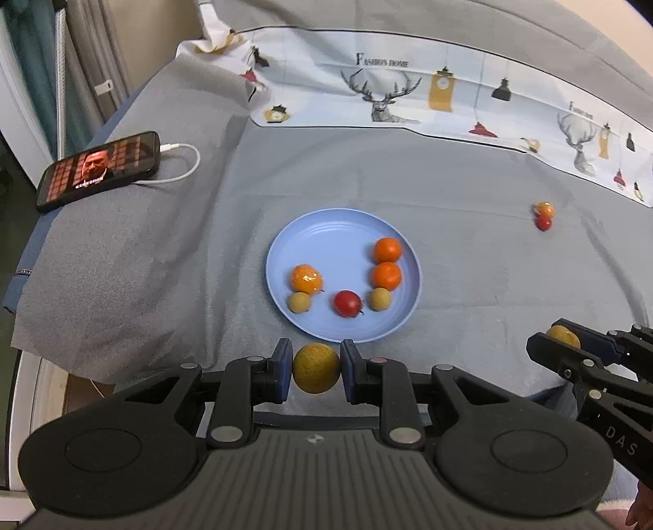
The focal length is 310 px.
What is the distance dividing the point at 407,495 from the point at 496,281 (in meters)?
0.433

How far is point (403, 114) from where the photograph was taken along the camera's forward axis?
59.9 cm

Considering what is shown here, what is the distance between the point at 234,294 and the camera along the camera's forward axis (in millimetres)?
361

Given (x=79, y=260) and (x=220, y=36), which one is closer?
(x=79, y=260)

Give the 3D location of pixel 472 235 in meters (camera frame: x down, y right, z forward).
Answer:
(-0.060, 0.246, 0.438)

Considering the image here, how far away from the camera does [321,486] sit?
0.148 feet

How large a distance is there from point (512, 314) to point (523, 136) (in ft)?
1.676

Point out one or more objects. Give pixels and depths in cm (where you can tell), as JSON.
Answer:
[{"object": "yellow-brown fruit", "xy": [316, 367], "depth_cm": 12.6}, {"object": "white printed deer cloth", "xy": [407, 93], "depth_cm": 59.9}, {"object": "white cable", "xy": [198, 160]}, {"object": "phone", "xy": [96, 168], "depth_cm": 24.7}, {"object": "small orange fruit", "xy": [545, 209], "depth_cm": 45.5}, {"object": "light blue plate", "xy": [322, 232], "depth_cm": 41.4}]

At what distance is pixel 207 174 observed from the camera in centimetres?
36.2

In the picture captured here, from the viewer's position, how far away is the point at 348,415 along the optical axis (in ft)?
1.016

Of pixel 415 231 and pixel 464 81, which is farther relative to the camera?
pixel 464 81

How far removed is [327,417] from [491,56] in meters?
0.792

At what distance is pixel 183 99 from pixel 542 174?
729mm

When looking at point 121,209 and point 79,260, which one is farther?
point 121,209

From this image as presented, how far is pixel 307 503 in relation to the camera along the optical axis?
0.134 ft

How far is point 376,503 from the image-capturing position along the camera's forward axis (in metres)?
0.040

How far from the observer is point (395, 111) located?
23.78 inches

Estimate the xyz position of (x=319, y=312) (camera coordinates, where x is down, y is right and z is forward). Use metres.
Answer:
(0.047, 0.001, 0.357)
